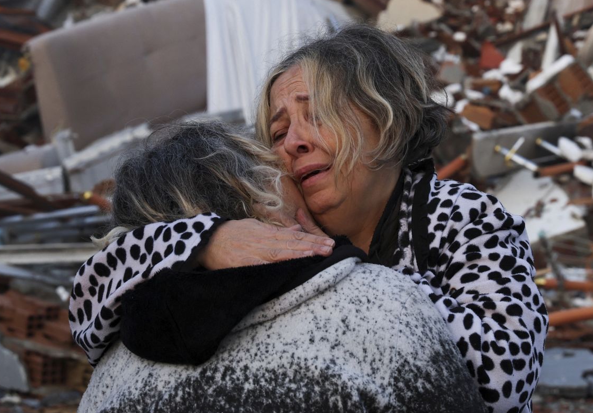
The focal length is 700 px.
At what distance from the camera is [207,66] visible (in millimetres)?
11604

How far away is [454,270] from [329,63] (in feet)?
2.14

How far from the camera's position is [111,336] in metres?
1.48

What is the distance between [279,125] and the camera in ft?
6.33

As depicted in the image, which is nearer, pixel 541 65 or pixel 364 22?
pixel 364 22

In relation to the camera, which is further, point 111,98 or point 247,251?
point 111,98

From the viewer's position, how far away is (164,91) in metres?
11.4

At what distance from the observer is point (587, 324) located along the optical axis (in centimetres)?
614

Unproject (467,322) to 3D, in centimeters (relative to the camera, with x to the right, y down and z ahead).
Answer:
(34, 23, 140)

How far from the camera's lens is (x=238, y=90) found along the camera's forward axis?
1155 centimetres

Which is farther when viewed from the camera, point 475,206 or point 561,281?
point 561,281

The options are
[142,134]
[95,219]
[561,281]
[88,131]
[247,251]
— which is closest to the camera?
[247,251]

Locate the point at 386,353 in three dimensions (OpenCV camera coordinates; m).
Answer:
(0.16, 0.26, 1.22)

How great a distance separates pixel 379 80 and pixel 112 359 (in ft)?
3.23

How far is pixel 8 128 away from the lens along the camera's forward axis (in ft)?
39.1

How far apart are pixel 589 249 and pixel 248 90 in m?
6.10

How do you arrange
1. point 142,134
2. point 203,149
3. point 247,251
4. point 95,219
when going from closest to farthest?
point 247,251
point 203,149
point 95,219
point 142,134

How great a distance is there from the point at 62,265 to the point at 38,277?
0.45 m

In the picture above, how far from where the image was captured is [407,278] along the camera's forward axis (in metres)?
1.35

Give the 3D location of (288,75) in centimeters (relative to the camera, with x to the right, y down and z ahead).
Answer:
(-2, -36, 195)

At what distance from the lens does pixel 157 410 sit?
1.26 m

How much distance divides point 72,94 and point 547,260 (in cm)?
724

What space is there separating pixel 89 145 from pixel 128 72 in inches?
55.3
